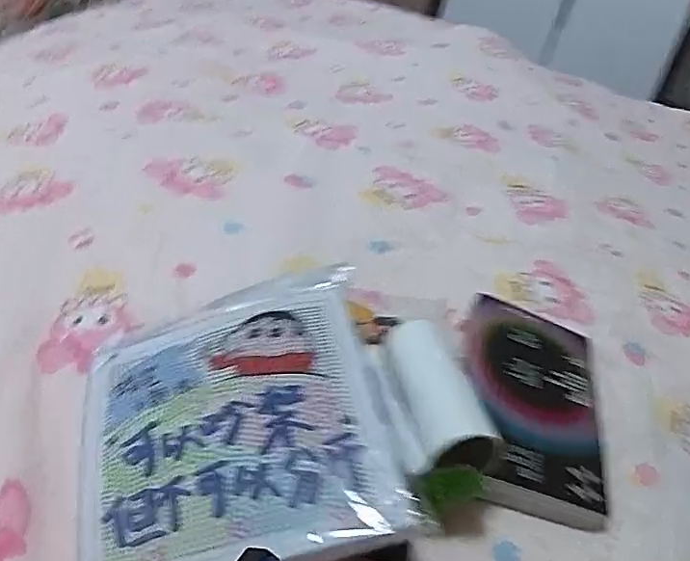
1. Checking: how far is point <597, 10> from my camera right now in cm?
169.5
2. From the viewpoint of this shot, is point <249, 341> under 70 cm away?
Yes
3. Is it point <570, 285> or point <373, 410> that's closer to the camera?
point <373, 410>
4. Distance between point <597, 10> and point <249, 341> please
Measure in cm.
185.3
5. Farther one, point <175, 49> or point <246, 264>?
point <175, 49>
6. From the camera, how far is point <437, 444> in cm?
29.5
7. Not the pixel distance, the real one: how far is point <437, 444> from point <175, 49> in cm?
82.7
